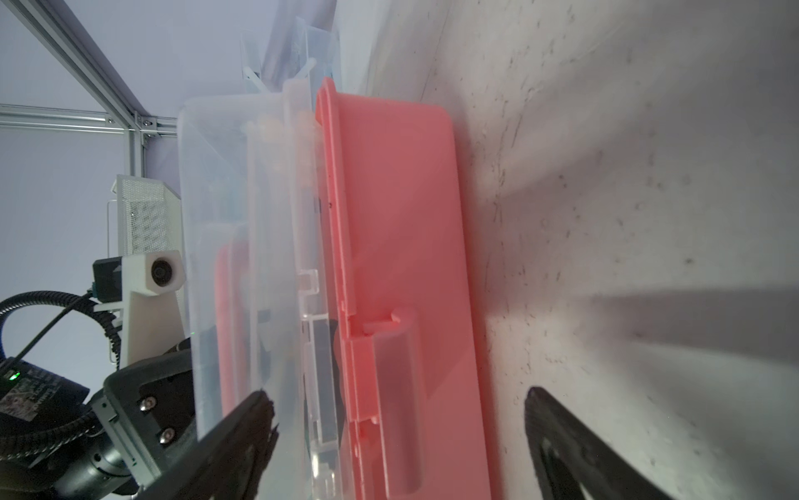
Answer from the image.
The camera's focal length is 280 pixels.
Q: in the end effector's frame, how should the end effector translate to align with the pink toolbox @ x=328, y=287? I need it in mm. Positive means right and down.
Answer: [-31, -15]
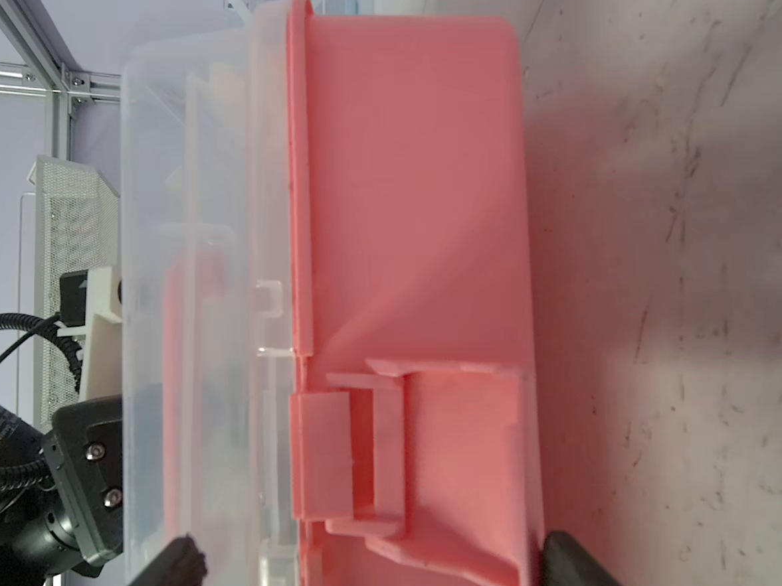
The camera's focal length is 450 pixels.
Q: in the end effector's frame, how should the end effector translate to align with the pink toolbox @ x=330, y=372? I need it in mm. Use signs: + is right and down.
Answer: [-8, -33]
